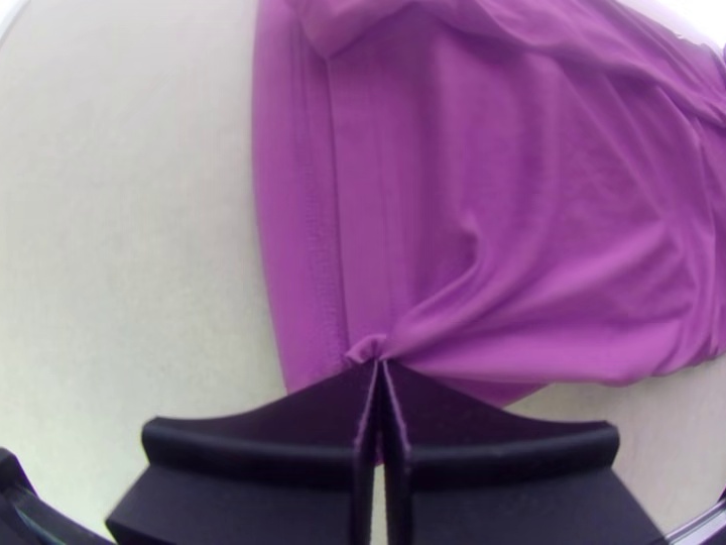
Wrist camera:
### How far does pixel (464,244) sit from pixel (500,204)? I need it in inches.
1.0 in

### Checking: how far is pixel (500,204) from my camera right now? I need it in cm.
13.2 cm

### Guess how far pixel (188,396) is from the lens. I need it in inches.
4.3 in

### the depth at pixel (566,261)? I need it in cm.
13.3 cm

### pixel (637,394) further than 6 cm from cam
yes

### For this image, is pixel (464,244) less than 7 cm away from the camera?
no

